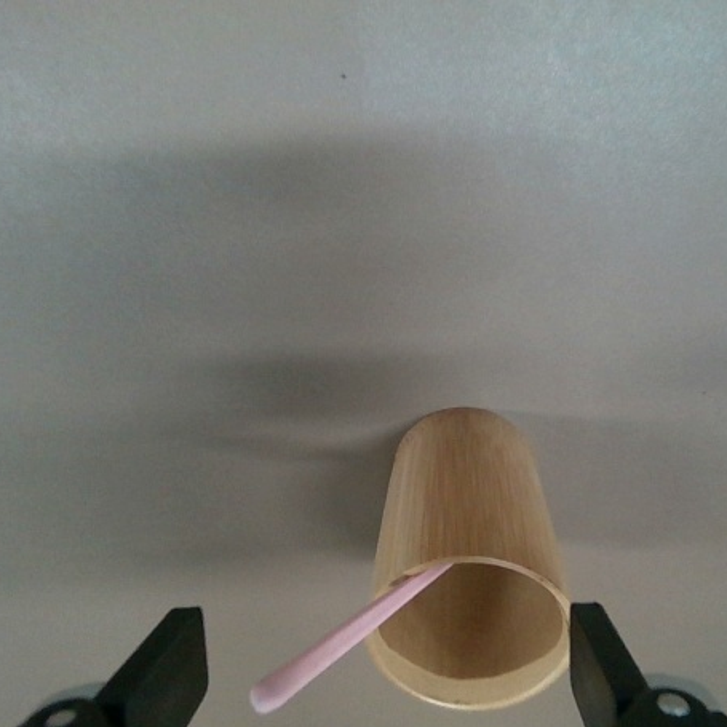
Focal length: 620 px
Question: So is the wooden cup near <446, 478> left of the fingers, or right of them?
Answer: right

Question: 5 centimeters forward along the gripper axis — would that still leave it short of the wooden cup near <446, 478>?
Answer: Yes

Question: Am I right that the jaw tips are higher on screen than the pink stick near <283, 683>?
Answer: Yes

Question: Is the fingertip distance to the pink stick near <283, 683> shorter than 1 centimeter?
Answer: No

